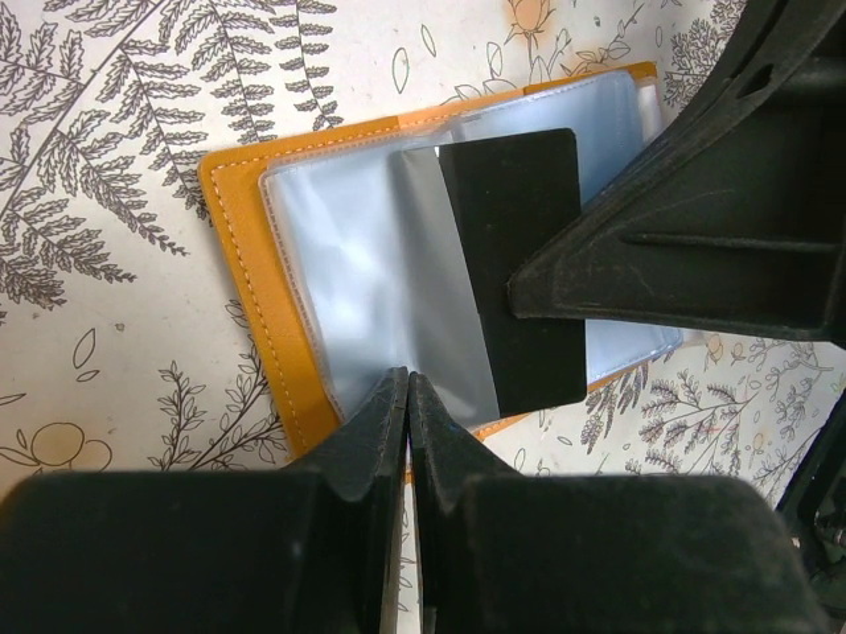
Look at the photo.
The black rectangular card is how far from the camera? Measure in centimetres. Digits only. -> 14.9
